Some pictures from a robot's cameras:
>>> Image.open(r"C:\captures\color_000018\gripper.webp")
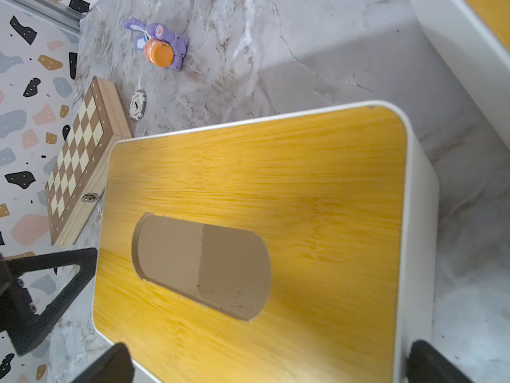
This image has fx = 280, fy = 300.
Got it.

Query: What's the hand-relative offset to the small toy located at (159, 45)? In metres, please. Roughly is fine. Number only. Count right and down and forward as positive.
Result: -0.12, -0.09, +0.28
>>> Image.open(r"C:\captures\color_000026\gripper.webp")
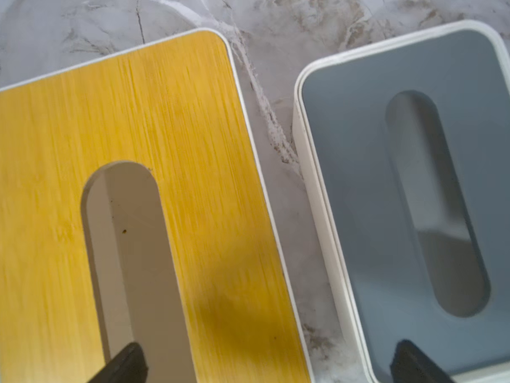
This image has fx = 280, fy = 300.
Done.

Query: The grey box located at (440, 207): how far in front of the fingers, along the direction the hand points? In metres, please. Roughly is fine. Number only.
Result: 0.07
